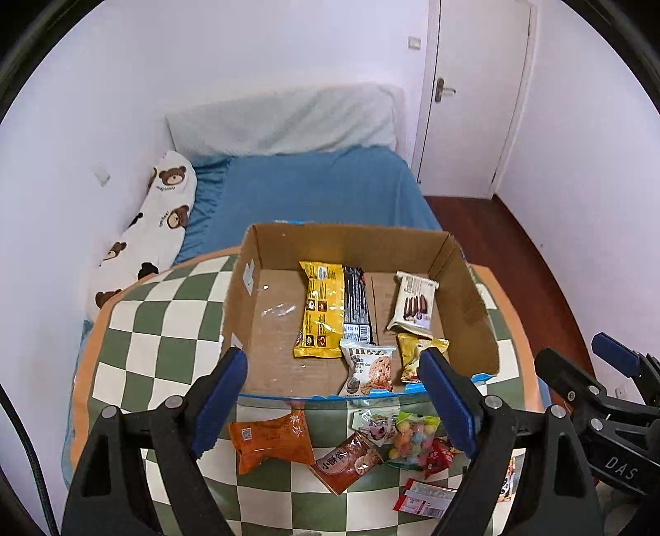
The long yellow packet @ (319, 313) and the orange pouch @ (268, 443) are 7.9 in apart.
The white bear-print pillow @ (161, 218) sits 39.8 in from the camera.
Comparing the long yellow packet @ (319, 313) and the orange pouch @ (268, 443), the smaller distance from the camera belongs to the orange pouch.
The 3D distance between the white oat-cookie packet @ (366, 371) and the white packet picturing chocolate biscuits @ (414, 303) comes to 5.7 in.
